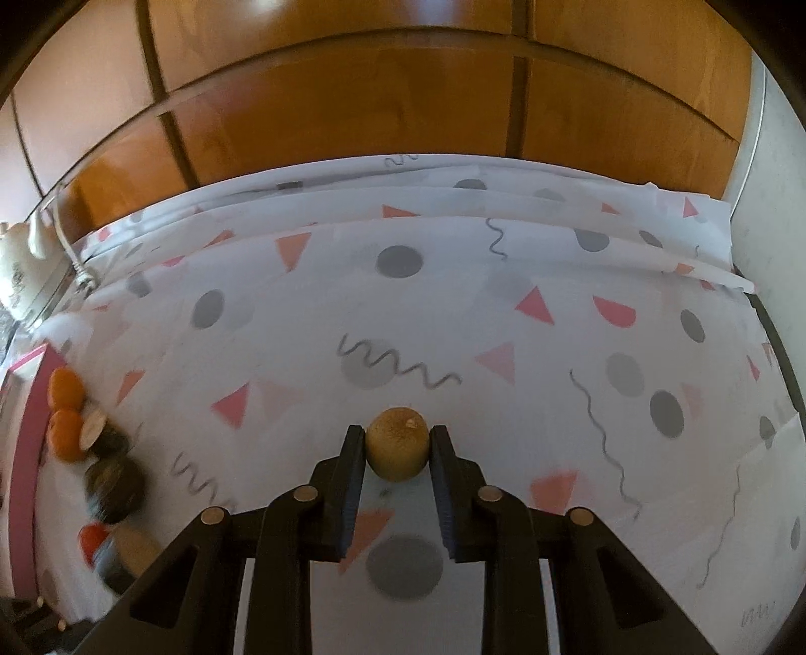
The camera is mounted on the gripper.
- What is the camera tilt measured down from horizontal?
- 52°
